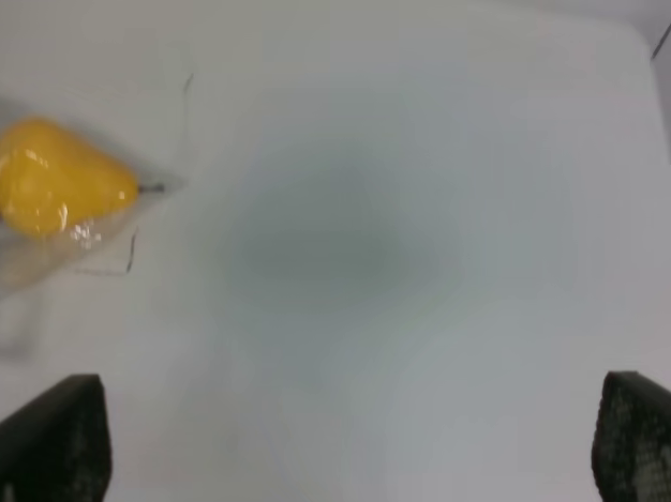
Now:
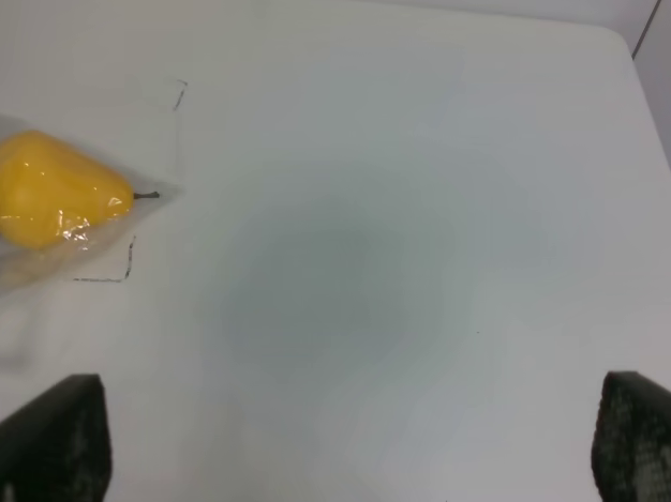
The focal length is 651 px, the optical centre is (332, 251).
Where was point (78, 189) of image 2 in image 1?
[83, 182]
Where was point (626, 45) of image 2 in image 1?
[647, 46]
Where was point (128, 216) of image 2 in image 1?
[131, 207]
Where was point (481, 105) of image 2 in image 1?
[494, 105]
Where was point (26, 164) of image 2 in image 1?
[31, 155]
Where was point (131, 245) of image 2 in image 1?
[133, 237]
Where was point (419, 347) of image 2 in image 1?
[415, 358]
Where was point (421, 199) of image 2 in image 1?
[427, 203]
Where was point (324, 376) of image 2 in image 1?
[319, 383]
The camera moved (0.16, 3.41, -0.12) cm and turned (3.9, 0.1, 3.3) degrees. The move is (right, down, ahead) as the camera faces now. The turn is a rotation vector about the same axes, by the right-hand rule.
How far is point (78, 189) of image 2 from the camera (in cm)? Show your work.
Match in image 1: (83, 182)
Lens distortion: small
Corrected for the turn = (83, 182) rotated by (-3.9, -0.1, -3.3) degrees = (80, 241)
Disparity in y = 241 − 189 = 52 px
Pixels from centre = 241 − 251 = -10 px
Depth = (focal length × move down − pixels from centre × move ahead) / disparity = (651 × 3.41 − (-10) × (-0.12)) / 52 = (2219.91 − 1.2) / 52 = 2218.71 / 52 = 42.7 cm
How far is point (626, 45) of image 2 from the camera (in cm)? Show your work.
Match in image 1: (647, 46)
Lens distortion: small
Corrected for the turn = (647, 46) rotated by (-3.9, -0.1, -3.3) degrees = (629, 77)
Disparity in y = 77 − 45 = 32 px
Pixels from centre = 77 − 251 = -174 px
Depth = (focal length × move down − pixels from centre × move ahead) / disparity = (651 × 3.41 − (-174) × (-0.12)) / 32 = (2219.91 − 20.88) / 32 = 2199.03 / 32 = 68.7 cm
